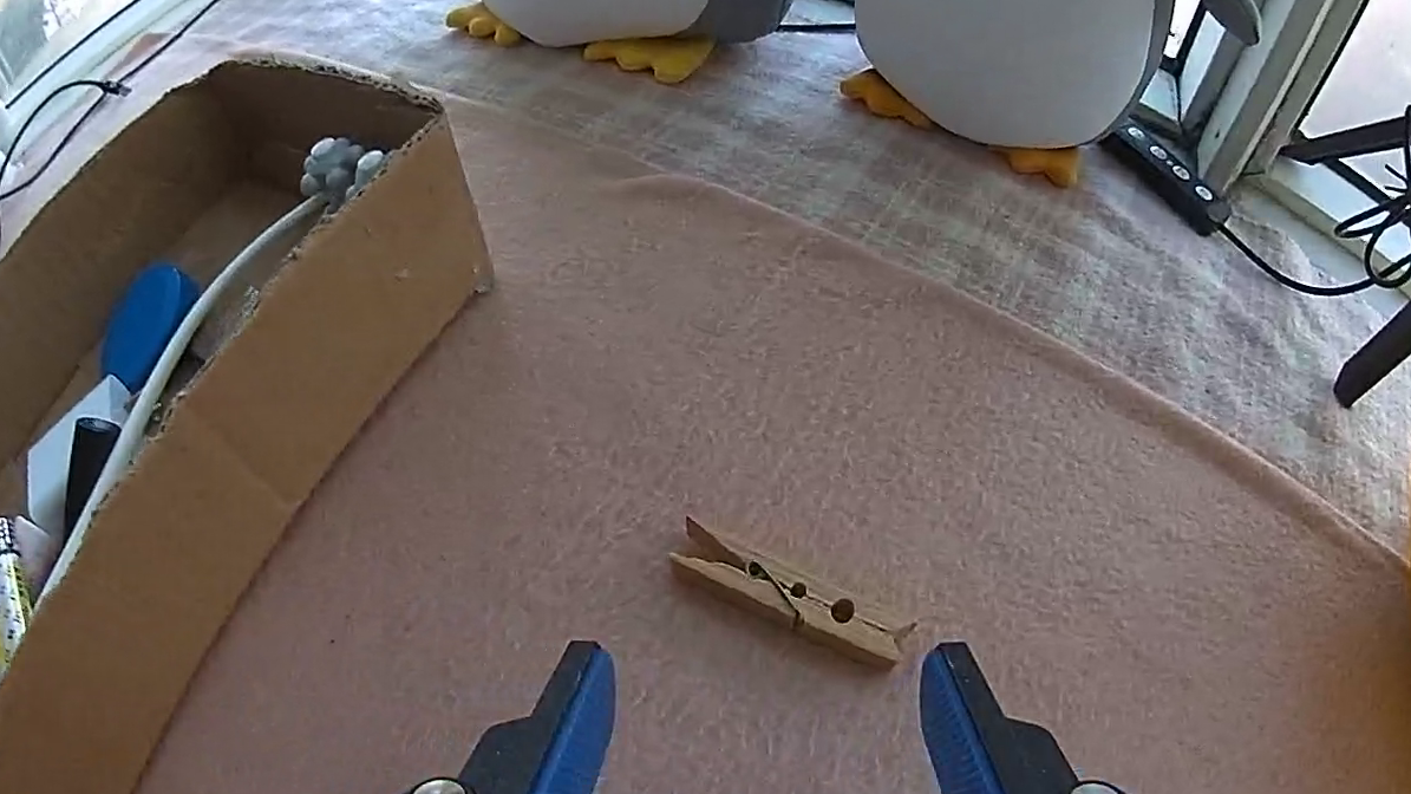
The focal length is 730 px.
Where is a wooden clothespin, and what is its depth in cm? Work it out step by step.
Pixel: (732, 570)
Edge pixels: (694, 552), (899, 647)
Apparent span = √((899 - 694)² + (647 - 552)²) = 226 px
Actual span ≈ 5.4 cm
Depth = focal length × actual span / apparent span = 730 × 5.4 / 226 = 17.4 cm
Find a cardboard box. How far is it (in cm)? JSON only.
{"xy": [174, 554], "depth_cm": 12.9}
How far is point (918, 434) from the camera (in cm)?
20.0
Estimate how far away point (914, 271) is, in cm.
23.0
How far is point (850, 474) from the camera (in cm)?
19.3
